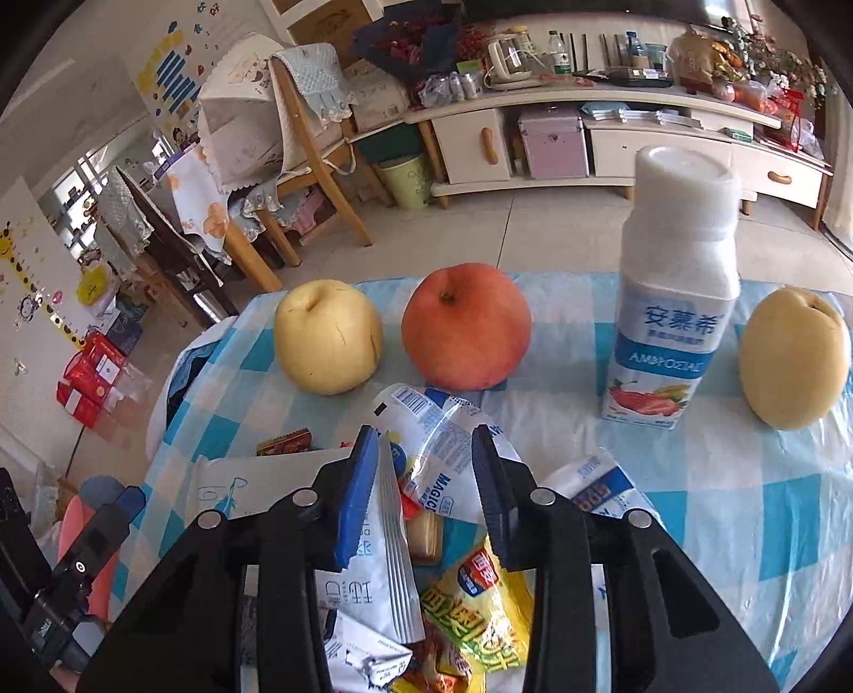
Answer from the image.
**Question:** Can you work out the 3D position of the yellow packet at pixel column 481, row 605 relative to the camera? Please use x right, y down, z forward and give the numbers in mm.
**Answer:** (21, 99, 100)

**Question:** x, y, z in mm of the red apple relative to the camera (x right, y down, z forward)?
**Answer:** (19, -17, 164)

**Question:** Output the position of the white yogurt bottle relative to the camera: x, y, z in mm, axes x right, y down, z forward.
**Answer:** (82, -22, 83)

